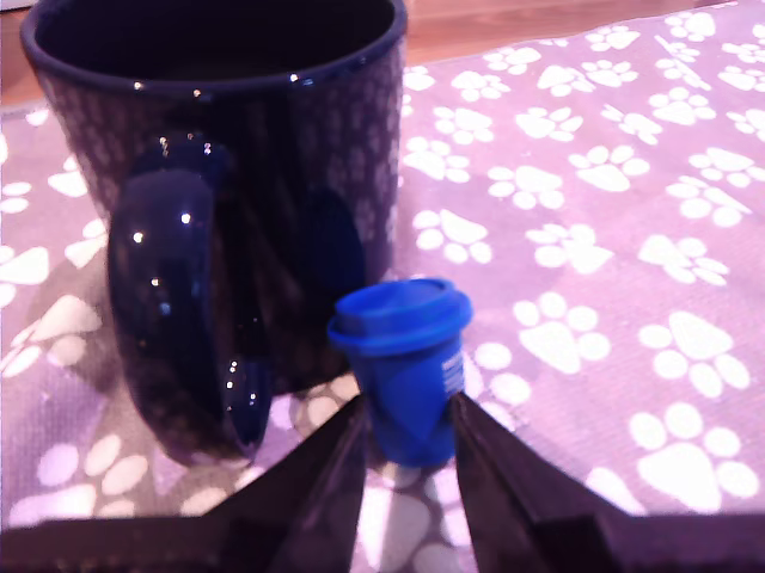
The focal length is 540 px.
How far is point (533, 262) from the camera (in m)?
0.20
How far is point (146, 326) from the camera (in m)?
0.09
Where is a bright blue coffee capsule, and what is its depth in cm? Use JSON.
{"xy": [407, 363], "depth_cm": 12.3}
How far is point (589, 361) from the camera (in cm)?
17.4
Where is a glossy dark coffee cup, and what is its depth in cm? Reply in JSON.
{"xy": [238, 179], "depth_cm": 10.9}
